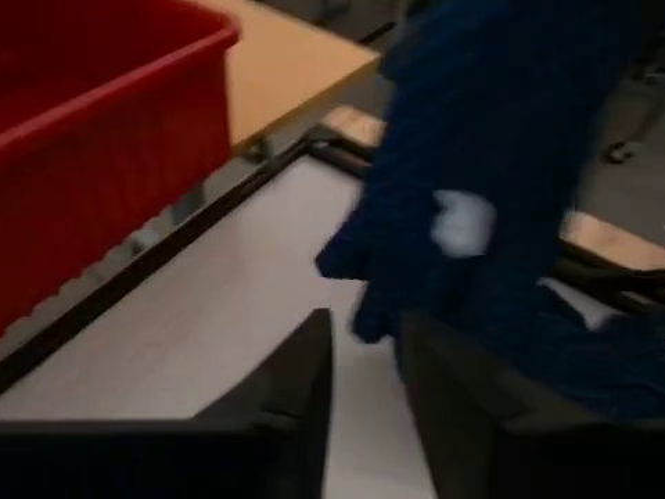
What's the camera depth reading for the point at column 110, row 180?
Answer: The depth is 51.3 cm.
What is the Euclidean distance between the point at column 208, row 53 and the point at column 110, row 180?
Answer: About 18.6 cm apart.
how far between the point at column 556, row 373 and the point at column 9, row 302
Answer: Close to 62.6 cm.
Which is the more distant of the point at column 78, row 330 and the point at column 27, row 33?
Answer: I think the point at column 27, row 33.
